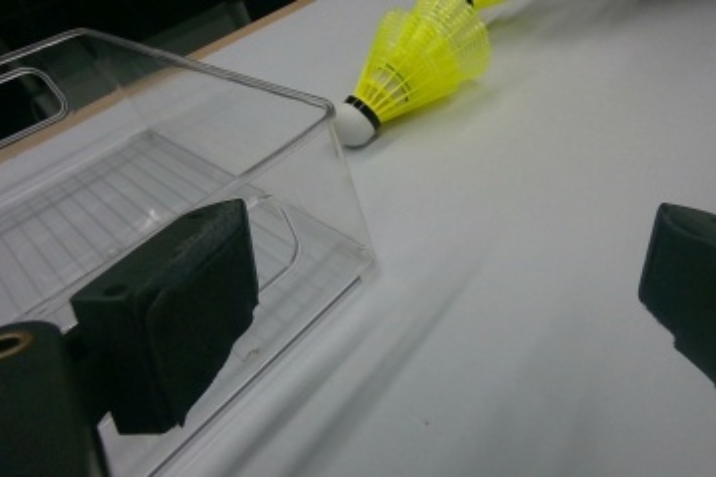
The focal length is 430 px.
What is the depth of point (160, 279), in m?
0.068
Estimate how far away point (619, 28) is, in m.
0.337
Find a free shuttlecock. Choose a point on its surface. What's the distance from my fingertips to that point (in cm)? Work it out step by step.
Where the fingertips would meet: pixel (456, 246), depth ≈ 11.2 cm
Free shuttlecock: pixel (424, 54), depth ≈ 26.2 cm
Ahead = object depth − fingertip depth = 26.2 − 11.2 = 15.0 cm
Right of the fingertips ≈ -0.6 cm
Down from the fingertips ≈ -11.4 cm
Straight-line distance = √(ahead² + right² + down²) = √(15.0² + (-0.6)² + (-11.4)²) = 18.8 cm
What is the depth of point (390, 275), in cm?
19.2
